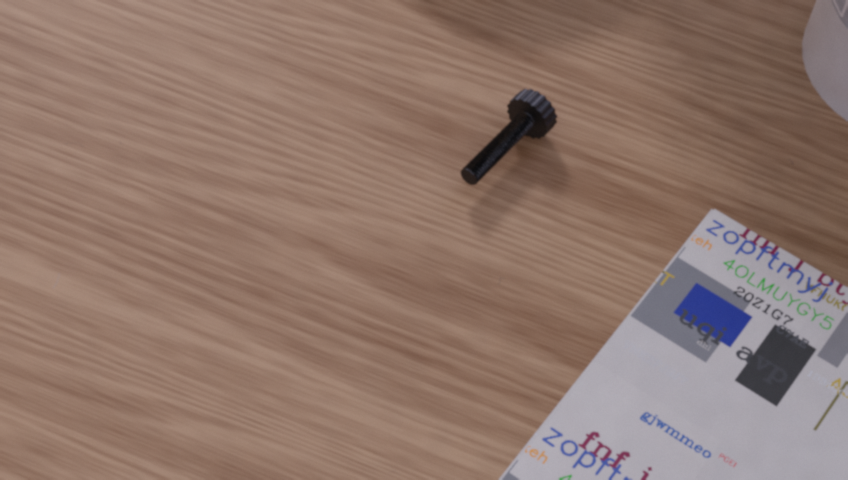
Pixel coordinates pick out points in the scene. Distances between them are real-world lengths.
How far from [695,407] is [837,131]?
0.16 m

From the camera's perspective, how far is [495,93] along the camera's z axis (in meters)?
0.72

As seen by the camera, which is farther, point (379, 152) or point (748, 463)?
point (379, 152)

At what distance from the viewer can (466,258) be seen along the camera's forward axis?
26.36 inches

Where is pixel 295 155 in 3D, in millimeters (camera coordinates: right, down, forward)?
(-49, -32, 690)

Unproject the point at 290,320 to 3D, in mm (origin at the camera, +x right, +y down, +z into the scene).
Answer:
(-48, 29, 647)

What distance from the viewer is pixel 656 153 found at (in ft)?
2.32

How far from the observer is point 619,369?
2.064 ft

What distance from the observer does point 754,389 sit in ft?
2.06

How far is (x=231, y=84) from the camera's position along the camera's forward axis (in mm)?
708

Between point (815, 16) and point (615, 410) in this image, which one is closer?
point (615, 410)

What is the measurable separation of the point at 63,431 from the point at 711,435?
22.1 cm

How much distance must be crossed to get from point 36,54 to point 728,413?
0.30 m

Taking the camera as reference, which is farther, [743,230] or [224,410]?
[743,230]

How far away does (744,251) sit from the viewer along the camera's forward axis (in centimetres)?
66.4

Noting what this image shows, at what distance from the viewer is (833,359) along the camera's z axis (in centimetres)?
64.0

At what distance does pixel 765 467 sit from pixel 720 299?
6.8 cm
